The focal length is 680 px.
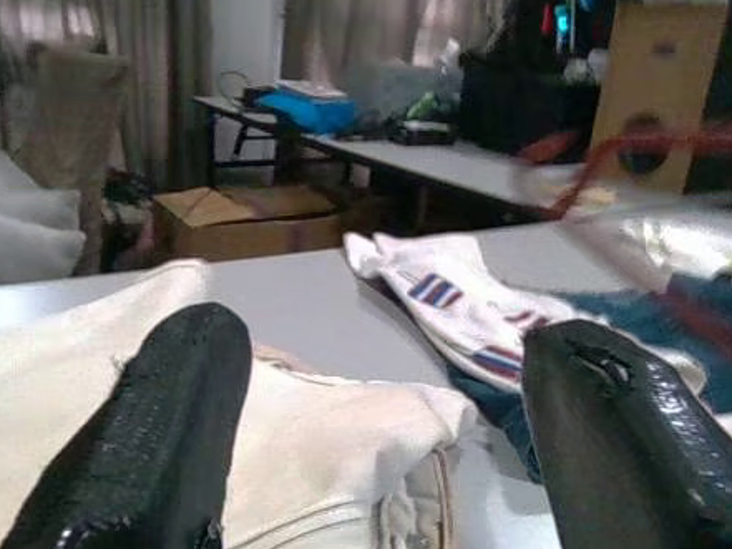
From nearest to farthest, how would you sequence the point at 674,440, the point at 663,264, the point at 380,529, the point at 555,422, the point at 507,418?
the point at 674,440, the point at 555,422, the point at 380,529, the point at 507,418, the point at 663,264

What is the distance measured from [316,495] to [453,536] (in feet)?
0.44

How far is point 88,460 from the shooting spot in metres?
0.06

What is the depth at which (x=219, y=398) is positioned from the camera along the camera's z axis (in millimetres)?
85

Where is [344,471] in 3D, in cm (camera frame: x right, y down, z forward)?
(-0.8, 7.1, 24.3)

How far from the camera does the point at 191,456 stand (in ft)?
0.23

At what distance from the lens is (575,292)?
2.376ft

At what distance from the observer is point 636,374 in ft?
0.26

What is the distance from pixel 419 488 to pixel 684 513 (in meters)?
0.27

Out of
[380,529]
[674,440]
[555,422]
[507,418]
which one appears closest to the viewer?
[674,440]

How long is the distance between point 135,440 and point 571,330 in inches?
2.25

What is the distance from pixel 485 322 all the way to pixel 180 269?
0.26 meters

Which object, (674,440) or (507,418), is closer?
(674,440)

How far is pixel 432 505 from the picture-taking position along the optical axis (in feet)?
1.05

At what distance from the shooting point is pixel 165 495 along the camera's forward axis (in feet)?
0.20

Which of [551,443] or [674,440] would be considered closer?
[674,440]

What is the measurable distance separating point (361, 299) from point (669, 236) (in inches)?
19.51

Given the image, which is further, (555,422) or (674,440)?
(555,422)

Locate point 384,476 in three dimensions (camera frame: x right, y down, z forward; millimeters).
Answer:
(7, 75, 250)

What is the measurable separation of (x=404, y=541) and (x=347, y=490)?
0.09 m

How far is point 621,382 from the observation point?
0.08 meters

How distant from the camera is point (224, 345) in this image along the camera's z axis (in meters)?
0.09

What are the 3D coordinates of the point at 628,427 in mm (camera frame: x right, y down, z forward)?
(28, 16, 72)
